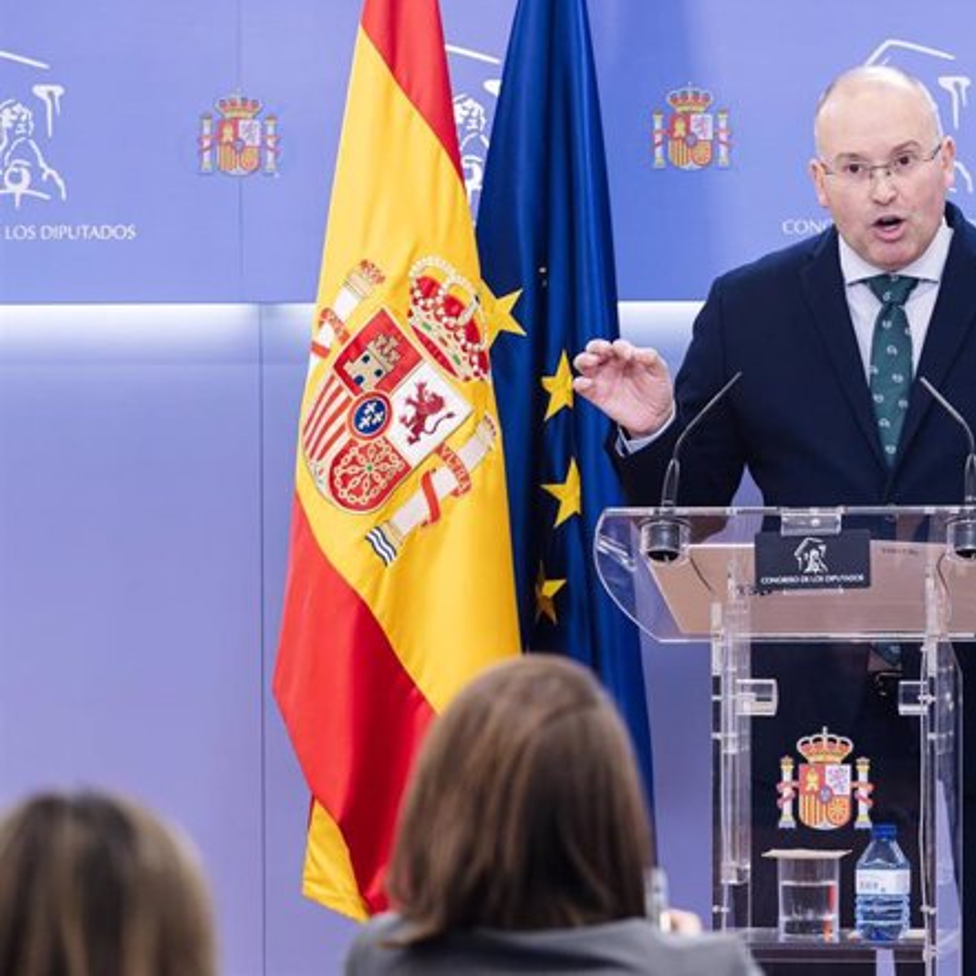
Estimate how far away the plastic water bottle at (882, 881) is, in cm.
726.2
